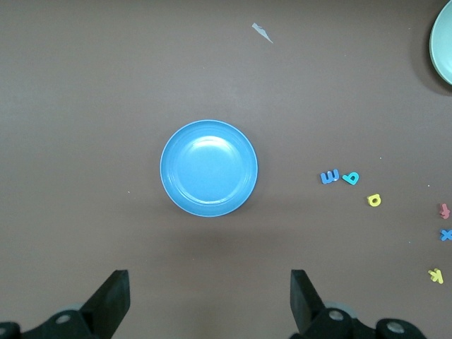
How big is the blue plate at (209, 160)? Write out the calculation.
True span ≈ 19.6 cm
Edge pixels: (160, 168), (257, 168)
Span in the image = 257 − 160 = 97 px
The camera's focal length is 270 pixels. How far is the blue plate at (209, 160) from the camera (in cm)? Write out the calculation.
Distance = focal length × true span / span in the image = 270 × 19.6 / 97 = 54.6 cm
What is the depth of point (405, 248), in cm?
59.3
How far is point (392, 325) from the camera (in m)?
0.10
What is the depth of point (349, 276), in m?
0.60
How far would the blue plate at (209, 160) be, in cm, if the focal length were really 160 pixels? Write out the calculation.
Distance = focal length × true span / span in the image = 160 × 19.6 / 97 = 32.3 cm
